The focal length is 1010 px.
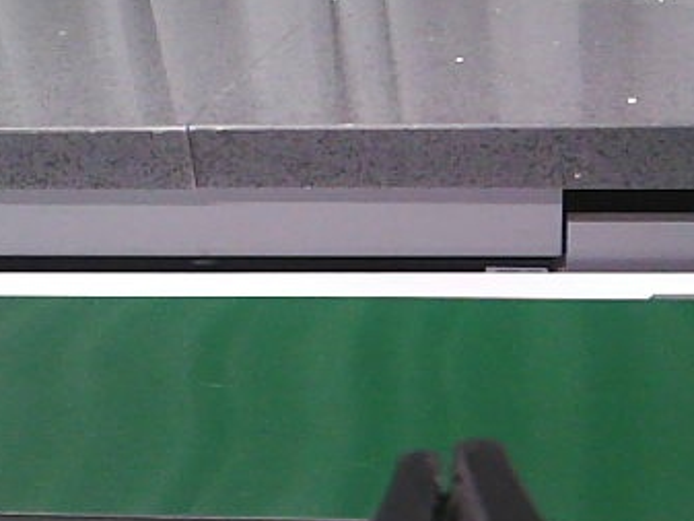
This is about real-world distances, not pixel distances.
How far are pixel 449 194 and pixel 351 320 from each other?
0.662ft

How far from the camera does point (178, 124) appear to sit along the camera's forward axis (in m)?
0.614

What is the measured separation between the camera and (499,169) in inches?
22.87

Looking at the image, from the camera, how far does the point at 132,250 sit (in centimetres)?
66.1

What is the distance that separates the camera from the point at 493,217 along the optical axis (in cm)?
60.8

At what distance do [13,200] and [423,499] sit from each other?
0.603 m

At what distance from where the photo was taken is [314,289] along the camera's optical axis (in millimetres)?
620

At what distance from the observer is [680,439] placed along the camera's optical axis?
12.95 inches

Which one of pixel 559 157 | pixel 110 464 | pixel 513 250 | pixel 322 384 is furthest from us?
pixel 513 250

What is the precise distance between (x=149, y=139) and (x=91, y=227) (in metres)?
0.083

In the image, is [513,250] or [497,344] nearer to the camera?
[497,344]

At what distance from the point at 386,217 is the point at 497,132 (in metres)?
0.091

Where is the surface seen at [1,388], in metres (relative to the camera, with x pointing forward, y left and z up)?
(0.397, 0.129, -0.048)

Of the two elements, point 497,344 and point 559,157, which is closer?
point 497,344

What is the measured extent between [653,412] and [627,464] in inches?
1.24

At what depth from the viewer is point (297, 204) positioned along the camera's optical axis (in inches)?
24.63

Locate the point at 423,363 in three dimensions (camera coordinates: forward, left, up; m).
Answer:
(0.387, -0.029, -0.039)

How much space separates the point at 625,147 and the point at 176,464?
0.333 metres

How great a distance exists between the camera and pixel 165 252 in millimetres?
658

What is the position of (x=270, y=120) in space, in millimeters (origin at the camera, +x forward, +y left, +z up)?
(612, 45, 84)

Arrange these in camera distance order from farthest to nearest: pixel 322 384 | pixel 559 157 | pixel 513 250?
pixel 513 250 → pixel 559 157 → pixel 322 384

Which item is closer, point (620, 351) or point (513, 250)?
point (620, 351)

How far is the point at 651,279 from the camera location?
59.6cm
